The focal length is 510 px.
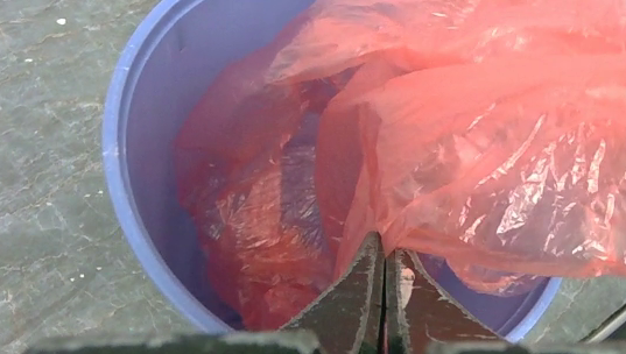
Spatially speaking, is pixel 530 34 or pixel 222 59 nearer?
pixel 530 34

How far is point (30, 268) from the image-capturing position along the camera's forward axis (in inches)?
17.88

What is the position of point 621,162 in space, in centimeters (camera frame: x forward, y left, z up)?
(11.3, -7.5, 0.4)

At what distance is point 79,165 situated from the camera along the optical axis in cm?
49.7

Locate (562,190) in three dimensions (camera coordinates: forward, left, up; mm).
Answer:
(113, -60, -3)

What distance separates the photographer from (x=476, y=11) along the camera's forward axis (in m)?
0.160

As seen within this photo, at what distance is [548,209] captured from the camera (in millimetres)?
113

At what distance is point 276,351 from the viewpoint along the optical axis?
0.113ft

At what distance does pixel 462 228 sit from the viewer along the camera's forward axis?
0.117m

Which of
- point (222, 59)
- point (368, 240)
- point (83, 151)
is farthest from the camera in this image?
point (83, 151)

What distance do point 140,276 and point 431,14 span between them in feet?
1.255

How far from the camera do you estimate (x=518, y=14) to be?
15.3 centimetres

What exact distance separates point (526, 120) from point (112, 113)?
176 millimetres

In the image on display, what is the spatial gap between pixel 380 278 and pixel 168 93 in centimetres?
20.7

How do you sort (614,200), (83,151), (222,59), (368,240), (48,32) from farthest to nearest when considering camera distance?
(48,32) > (83,151) > (222,59) > (368,240) > (614,200)

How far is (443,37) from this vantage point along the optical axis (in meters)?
0.156

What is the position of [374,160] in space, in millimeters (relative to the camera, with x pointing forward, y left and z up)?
(134, -17, 5)

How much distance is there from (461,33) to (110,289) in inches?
15.72

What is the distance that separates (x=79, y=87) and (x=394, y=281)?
501 millimetres

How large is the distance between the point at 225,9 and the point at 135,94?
7.7cm

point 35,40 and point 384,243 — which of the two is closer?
point 384,243

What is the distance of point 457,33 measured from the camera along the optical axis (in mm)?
155

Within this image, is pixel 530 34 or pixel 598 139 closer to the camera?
pixel 598 139
